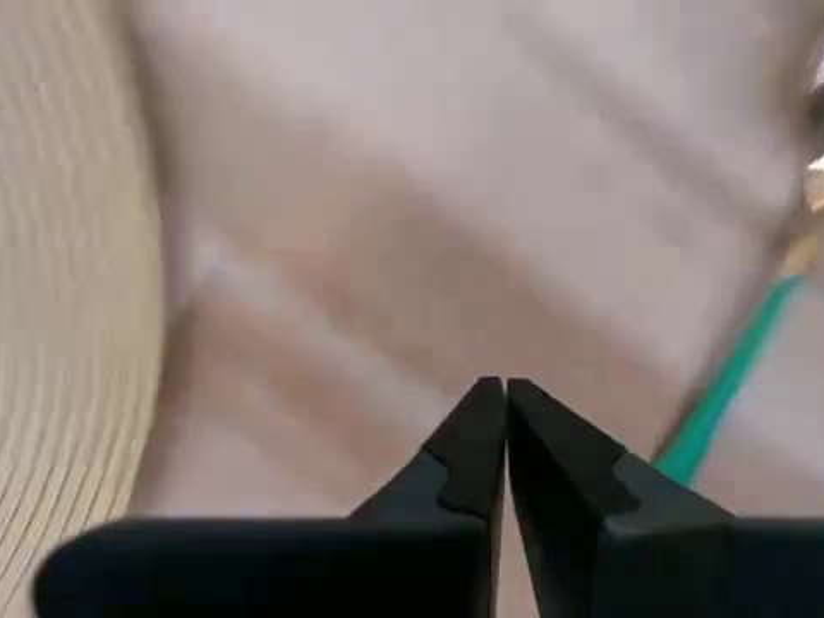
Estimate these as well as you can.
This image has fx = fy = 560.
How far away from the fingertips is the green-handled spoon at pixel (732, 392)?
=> Roughly 2.9 inches.
